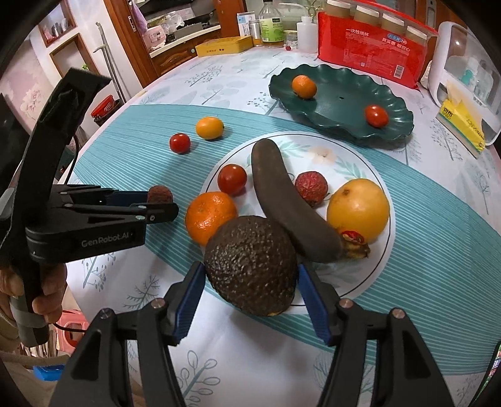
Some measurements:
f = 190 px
Input: How far should the jaws open to grab the avocado at <251, 260>? [metres] Just the number.
Output: 0.06
Input: How far into the scene is the avocado at <251, 260>, counting from the camera? [metres] Just the number.
Output: 0.10
